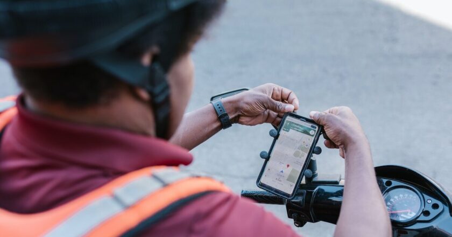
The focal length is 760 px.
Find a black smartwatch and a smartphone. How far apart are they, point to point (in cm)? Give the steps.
Black smartwatch: pixel (221, 113), depth ≈ 139.1 cm
Smartphone: pixel (289, 155), depth ≈ 130.9 cm
Difference in the image plane ≈ 13.7 cm
Depth difference = 139.1 - 130.9 = 8.2 cm
Straight-line distance = √(difference in the image plane² + depth difference²) = √(13.7² + 8.2²) = 16.0 cm
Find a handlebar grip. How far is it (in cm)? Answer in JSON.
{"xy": [263, 197], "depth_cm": 134.6}
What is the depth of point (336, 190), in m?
1.273
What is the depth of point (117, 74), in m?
0.913
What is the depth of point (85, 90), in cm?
91.5
